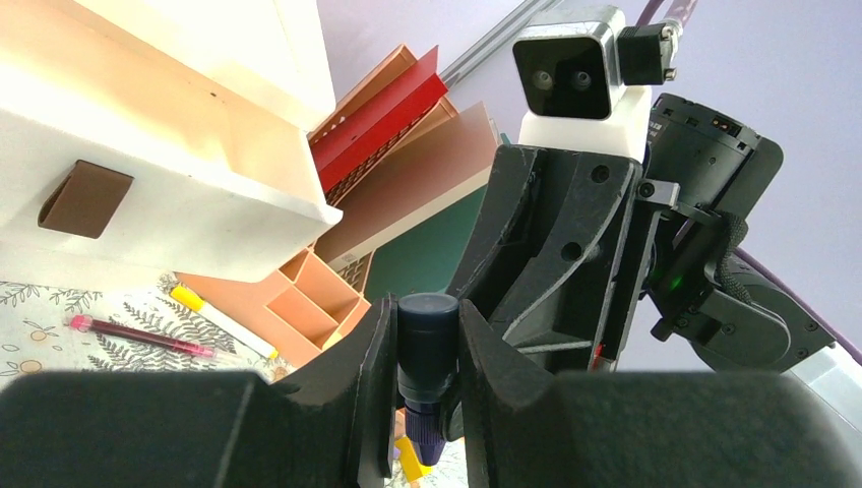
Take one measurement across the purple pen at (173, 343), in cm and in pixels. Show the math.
True size ≈ 14.4 cm
Opposite edges: (71, 320), (240, 358)
Apparent size = sqrt((240 - 71)^2 + (358 - 320)^2) = 173 px
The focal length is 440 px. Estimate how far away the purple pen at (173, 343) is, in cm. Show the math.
Distance from the camera = focal length * true size / apparent size = 440 * 14.4 / 173 = 36.6 cm
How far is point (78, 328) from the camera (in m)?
0.334
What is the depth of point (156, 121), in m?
0.286
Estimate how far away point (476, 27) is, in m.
0.782
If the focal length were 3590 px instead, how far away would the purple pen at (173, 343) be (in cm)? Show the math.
Distance from the camera = focal length * true size / apparent size = 3590 * 14.4 / 173 = 298.8 cm
